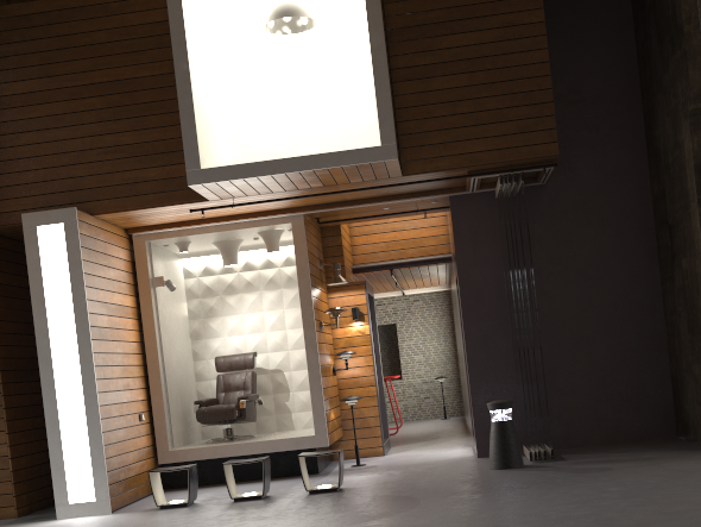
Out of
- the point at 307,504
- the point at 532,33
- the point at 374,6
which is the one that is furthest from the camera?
the point at 532,33

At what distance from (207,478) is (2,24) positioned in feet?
17.8

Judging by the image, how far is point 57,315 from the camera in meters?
10.6

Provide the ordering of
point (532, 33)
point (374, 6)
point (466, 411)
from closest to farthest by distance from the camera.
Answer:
point (374, 6) < point (532, 33) < point (466, 411)

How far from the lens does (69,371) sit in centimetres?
1052

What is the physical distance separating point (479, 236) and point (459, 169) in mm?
1501

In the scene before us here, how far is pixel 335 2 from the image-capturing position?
11913 mm

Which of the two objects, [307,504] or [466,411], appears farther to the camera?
[466,411]

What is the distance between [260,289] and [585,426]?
4.62 metres

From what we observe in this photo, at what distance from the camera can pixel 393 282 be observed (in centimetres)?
1737

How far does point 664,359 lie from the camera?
11843 millimetres

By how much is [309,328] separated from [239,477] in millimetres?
1952

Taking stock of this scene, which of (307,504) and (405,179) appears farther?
(405,179)

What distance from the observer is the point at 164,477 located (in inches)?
484

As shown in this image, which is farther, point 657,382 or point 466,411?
point 466,411

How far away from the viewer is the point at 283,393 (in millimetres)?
13742

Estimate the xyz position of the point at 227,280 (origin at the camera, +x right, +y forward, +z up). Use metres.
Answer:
(-1.62, 13.93, -0.22)

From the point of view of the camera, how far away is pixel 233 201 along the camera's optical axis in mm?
11104

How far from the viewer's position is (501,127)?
10833 mm

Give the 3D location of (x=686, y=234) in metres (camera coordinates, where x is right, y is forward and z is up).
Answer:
(3.34, 10.54, 0.28)

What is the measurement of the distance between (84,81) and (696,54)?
6093 millimetres

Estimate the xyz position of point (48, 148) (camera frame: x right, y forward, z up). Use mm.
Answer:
(-3159, 11246, 1189)

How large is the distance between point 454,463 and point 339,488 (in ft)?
6.47
